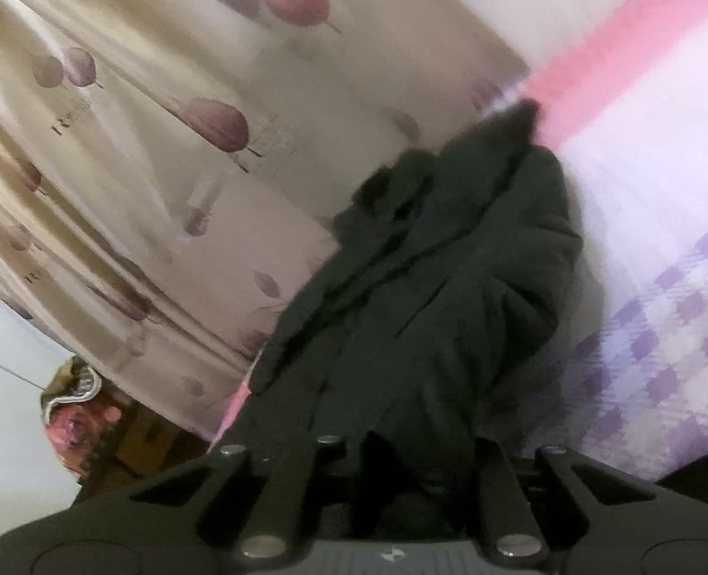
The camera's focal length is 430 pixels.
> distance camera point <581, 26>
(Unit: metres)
0.552m
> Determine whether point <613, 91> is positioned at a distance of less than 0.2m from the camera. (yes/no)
no
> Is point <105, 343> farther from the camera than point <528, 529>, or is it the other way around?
point <105, 343>
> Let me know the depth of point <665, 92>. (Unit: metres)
0.253m
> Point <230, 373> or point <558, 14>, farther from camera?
point <230, 373>
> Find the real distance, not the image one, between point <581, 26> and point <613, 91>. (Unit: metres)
0.343m
